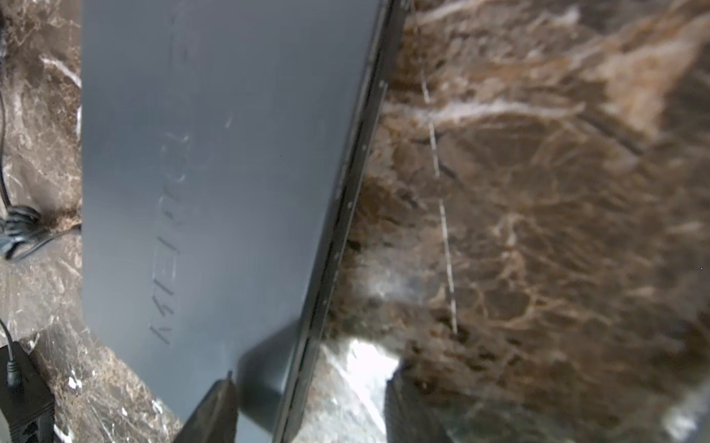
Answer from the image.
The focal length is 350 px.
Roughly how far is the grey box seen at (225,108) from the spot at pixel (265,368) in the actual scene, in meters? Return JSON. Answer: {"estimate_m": 0.066}
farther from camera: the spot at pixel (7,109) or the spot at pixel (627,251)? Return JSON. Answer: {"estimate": "spot at pixel (7,109)"}
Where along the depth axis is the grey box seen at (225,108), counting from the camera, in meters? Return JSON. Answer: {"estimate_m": 0.083}
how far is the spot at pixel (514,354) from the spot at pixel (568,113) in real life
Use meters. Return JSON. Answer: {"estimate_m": 0.051}
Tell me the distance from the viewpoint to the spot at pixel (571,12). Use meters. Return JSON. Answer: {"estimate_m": 0.069}
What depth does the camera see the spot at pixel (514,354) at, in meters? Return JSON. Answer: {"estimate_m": 0.087}
